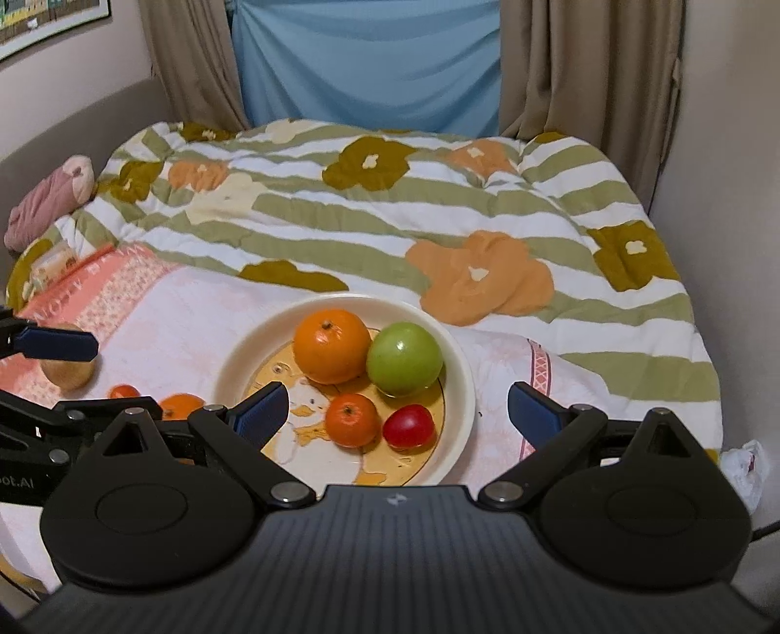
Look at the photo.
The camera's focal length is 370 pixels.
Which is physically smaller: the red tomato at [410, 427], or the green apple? the red tomato
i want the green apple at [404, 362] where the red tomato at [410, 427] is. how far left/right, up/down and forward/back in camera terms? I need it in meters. right by 0.003 m, then down by 0.043 m, then back by 0.015 m
